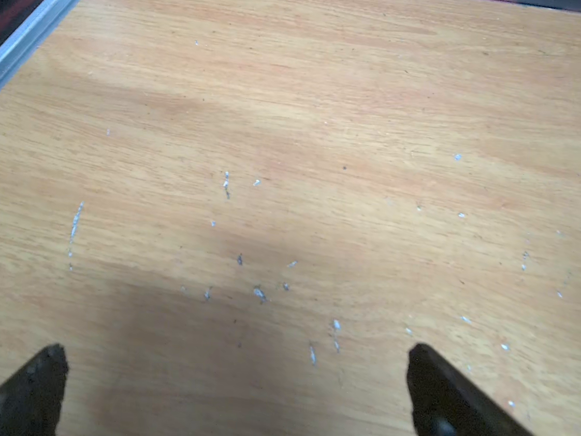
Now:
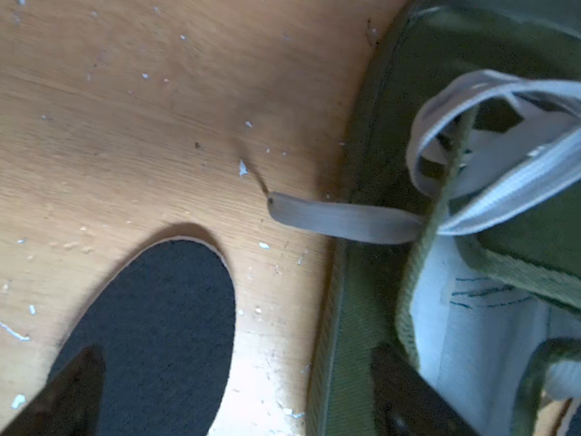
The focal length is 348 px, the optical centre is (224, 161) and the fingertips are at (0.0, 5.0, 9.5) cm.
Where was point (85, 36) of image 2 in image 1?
[406, 356]
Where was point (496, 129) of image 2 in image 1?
out of view
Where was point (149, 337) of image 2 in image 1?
out of view
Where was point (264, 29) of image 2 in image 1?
[580, 327]
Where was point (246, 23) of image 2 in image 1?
[558, 323]
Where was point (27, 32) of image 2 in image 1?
[349, 358]
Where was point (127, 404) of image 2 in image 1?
out of view
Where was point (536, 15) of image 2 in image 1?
out of view
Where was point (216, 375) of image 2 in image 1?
out of view
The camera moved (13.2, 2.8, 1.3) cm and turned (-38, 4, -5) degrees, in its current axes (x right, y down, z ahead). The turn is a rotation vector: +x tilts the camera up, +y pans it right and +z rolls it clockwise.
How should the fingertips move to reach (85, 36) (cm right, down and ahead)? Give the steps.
In image 1: (406, 356)
Lens distortion: small
Corrected for the turn = (406, 356) rotated by (38, -4, 5) degrees = (350, 118)
Shift in x = 350 - 85 = 265 px
Pixels from centre = 350 - 224 = 126 px
Depth = (focal length * move right - pixels from centre * move ahead) / shift = (348 * 13.2 - 126 * 1.3) / 265 = (4593.6 - 163.8) / 265 = 4429.8 / 265 = 16.7 cm
Right of the camera: about -6.7 cm
Down from the camera: about -5.7 cm
From the fingertips = (right, down, depth) - fingertips = (-6.7, -5.7, 16.7) - (0.0, 5.0, 9.5) = (-6.7, -10.7, 7.2) cm
Is that point where the fingertips would close? no
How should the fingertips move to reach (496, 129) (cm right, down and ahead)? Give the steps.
In image 1: out of view, so can't triangulate
Depth by eye: about 13.3 cm
Right of the camera = (x - centre x) * depth / focal length = (496 - 224) * 13.3 / 348 = 10.4 cm
Down from the camera = (y - centre y) * depth / focal length = (129 - 161) * 13.3 / 348 = -1.2 cm
From the fingertips = (right, down, depth) - fingertips = (10.4, -1.2, 13.3) - (0.0, 5.0, 9.5) = (10.4, -6.2, 3.8) cm
Is that point where the fingertips would close? no
